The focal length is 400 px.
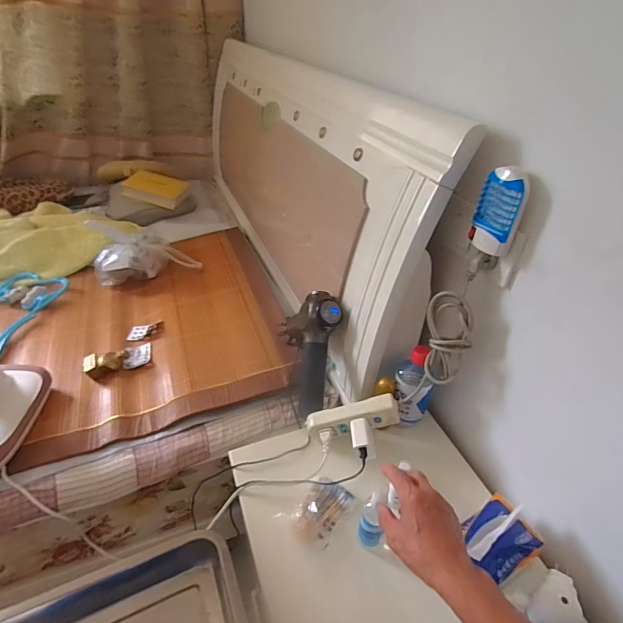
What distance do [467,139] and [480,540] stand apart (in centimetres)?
55.0

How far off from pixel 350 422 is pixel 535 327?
34.3 cm

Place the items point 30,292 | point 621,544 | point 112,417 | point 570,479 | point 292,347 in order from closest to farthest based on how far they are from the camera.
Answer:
1. point 621,544
2. point 570,479
3. point 112,417
4. point 292,347
5. point 30,292

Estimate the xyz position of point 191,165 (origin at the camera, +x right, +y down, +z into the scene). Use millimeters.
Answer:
(-590, -714, 1961)

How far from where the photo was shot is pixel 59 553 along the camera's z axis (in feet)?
2.603

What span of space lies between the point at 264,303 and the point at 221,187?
1.111 metres

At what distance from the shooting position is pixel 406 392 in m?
0.744

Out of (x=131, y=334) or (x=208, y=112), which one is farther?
(x=208, y=112)

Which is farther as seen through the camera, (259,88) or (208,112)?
(208,112)

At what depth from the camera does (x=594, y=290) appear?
0.496 meters

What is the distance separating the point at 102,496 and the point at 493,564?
678 millimetres

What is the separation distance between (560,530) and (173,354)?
0.832m

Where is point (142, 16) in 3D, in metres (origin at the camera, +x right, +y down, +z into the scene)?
(-0.662, -1.155, 1.571)

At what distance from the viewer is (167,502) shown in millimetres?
841

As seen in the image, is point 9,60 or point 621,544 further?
point 9,60

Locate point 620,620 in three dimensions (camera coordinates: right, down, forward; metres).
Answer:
(0.402, 0.401, 0.521)

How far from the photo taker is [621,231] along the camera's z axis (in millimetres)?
466

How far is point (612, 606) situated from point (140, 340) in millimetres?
1038

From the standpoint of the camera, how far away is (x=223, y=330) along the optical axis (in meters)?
1.032

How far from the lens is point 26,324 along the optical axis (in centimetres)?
108.5

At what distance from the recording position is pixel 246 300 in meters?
1.137

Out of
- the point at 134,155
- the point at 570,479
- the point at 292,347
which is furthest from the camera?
the point at 134,155

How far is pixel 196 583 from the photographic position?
56.9cm
